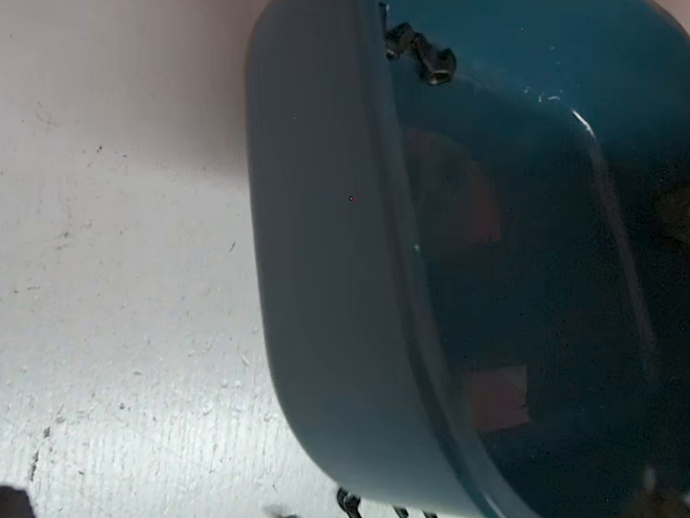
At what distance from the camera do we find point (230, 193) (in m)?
0.24

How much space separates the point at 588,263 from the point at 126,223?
0.21m

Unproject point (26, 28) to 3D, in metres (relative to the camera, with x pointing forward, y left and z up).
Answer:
(0.186, 0.101, 0.069)

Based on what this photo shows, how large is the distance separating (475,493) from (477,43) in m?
0.19

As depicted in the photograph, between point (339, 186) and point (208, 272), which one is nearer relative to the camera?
point (339, 186)

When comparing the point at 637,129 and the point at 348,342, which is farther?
the point at 637,129

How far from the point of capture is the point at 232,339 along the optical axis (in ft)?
0.83

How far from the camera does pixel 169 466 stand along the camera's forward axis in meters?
0.25

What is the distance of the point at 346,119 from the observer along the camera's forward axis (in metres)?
0.13

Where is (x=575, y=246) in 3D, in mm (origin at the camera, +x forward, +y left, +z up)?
(297, -108, 7)

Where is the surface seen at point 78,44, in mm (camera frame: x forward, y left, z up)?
(195, 88, 67)

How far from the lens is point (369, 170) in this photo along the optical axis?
125 mm

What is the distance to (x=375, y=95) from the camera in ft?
0.41

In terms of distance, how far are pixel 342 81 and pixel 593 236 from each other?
0.21 metres

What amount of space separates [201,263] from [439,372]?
0.463 ft

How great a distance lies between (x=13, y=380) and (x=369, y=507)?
0.579 ft

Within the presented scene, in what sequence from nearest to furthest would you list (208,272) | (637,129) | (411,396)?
(411,396) < (208,272) < (637,129)

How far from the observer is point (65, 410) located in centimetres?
22.3

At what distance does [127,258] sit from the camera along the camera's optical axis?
0.728 ft

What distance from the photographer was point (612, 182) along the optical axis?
317 mm

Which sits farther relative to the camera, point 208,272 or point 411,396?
point 208,272

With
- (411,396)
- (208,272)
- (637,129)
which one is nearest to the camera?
(411,396)

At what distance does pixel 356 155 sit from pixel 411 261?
2.4cm
